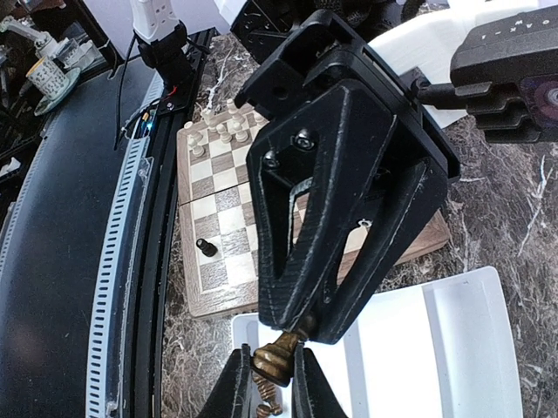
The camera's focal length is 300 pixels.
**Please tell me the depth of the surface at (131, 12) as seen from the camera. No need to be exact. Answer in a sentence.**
The distance from the camera to the surface at (131, 12) is 56 centimeters.

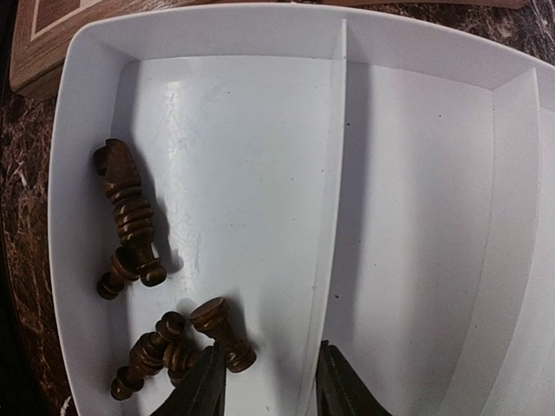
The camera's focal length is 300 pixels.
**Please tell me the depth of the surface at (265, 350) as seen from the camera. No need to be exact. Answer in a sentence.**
The distance from the camera to the surface at (265, 350) is 12 centimeters.

